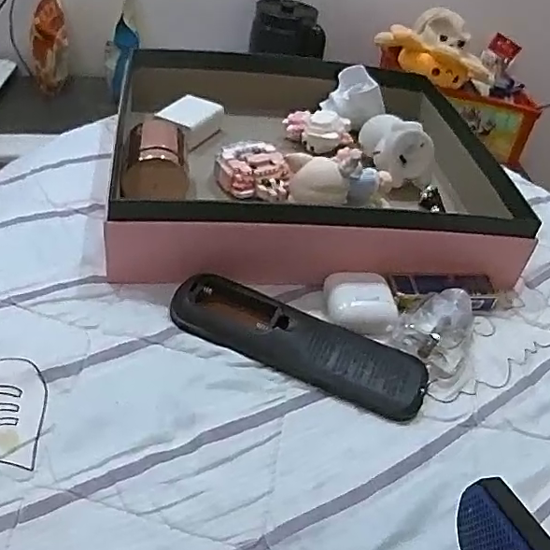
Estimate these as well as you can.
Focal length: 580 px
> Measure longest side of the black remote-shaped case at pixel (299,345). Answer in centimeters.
About 15.3 centimeters.
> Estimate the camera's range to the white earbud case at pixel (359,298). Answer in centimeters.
33.4 centimeters, roughly.
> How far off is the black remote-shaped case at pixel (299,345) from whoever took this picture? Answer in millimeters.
311 millimeters from the camera.
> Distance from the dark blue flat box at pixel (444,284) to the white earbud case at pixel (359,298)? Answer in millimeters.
Around 68 millimeters.
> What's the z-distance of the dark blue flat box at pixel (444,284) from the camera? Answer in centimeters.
About 35.6 centimeters.
